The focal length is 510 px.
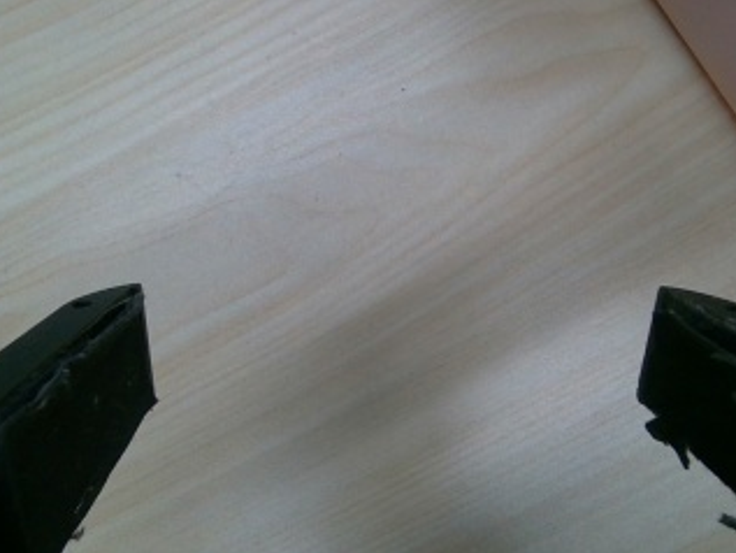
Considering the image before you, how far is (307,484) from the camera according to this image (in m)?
0.152

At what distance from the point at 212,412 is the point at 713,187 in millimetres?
166

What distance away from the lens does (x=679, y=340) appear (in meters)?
0.082

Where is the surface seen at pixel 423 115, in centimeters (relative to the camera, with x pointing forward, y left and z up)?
(15.8, -1.7, 5.0)

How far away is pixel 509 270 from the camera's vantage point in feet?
0.505

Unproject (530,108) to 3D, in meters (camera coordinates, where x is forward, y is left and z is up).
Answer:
(0.157, -0.050, 0.052)

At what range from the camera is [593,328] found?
15.2 cm

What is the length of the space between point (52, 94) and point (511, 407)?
0.178 m

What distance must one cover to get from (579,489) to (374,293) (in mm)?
83

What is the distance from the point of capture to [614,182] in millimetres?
155

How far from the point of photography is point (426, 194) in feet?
0.512

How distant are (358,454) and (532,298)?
7.0 cm

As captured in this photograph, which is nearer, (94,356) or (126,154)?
(94,356)

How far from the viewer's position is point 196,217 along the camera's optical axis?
15.8 cm

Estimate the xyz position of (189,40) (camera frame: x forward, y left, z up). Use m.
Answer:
(0.162, 0.059, 0.077)

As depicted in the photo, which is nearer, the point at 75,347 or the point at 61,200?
the point at 75,347

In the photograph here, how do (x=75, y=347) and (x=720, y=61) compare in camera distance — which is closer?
(x=75, y=347)

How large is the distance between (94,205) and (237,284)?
55 mm

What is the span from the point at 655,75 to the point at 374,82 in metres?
0.086

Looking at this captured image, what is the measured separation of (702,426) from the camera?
0.078 m

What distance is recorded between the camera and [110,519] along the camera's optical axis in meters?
0.153
